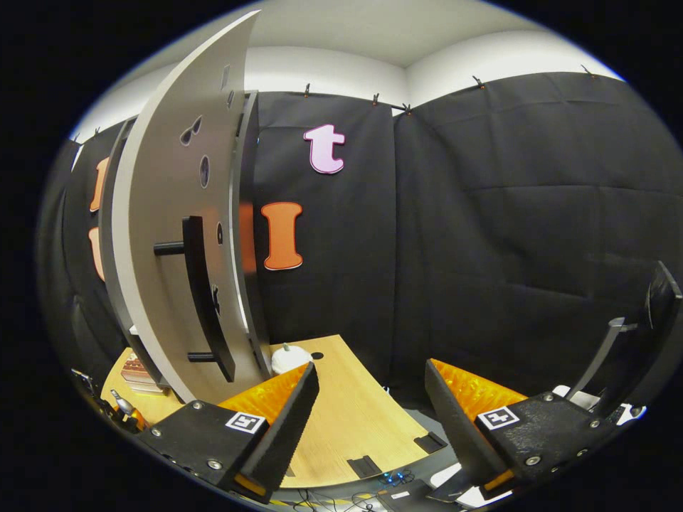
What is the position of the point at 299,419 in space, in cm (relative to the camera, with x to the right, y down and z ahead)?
(-2.5, 9.5, 8.7)

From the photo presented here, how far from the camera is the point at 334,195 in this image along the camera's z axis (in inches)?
16.26

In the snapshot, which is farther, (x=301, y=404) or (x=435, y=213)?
(x=435, y=213)

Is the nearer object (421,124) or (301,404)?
(301,404)

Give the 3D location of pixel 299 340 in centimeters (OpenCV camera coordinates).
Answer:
(-9.3, 20.2, 44.4)

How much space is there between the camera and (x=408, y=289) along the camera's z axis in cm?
47.1

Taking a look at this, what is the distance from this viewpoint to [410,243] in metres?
0.46

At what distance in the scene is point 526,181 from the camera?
8.51 inches

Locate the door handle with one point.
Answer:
(203, 299)

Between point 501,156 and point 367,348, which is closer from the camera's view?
point 501,156

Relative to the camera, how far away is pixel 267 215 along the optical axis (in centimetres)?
37.6

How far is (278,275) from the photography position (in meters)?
0.41

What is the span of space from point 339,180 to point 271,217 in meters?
0.15

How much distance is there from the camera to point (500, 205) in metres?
0.27

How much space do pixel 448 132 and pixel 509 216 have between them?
0.695 feet

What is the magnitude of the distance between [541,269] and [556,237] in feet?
0.18

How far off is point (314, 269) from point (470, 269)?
0.28 meters

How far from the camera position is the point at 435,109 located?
13.13 inches
